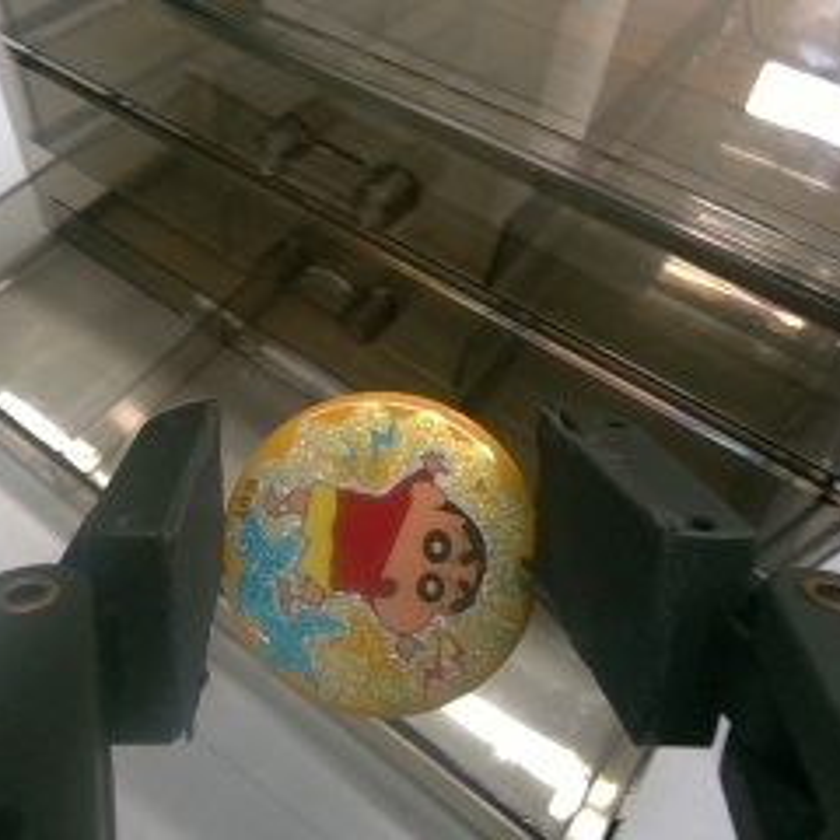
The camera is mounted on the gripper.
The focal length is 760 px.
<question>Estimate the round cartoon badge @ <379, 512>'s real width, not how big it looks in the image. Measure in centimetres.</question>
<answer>Just about 3.6 cm.</answer>
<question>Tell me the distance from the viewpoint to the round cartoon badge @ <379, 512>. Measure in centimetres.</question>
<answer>About 8.7 cm from the camera.</answer>
